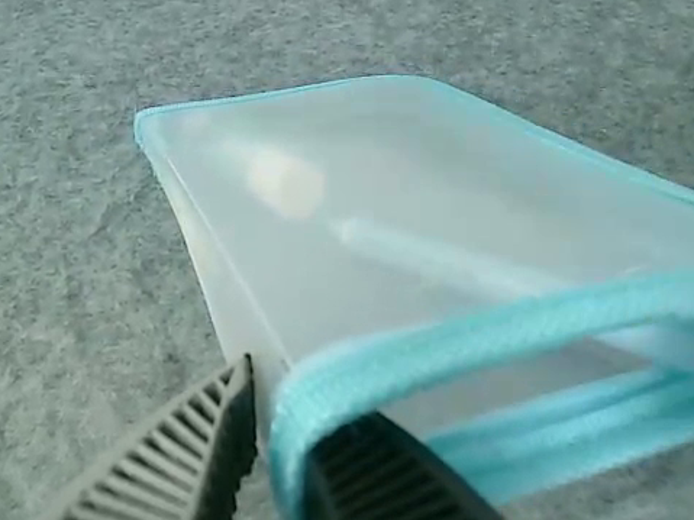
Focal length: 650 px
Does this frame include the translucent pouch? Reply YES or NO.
YES.
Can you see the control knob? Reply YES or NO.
NO.
